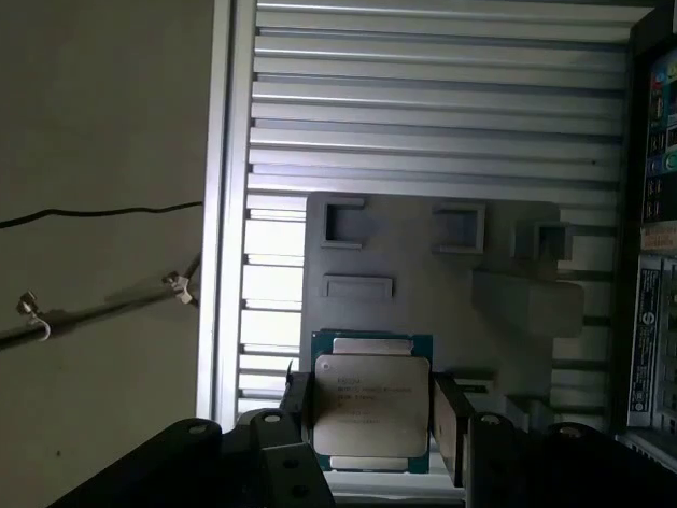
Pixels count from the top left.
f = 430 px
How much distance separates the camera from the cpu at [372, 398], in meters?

0.156 meters

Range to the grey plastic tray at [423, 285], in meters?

0.365 meters

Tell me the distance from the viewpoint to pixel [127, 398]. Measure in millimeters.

1211 millimeters

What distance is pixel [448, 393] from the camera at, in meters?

0.140 meters

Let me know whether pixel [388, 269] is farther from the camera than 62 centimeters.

No

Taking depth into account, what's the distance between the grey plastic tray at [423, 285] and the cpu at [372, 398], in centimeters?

21.9 centimeters

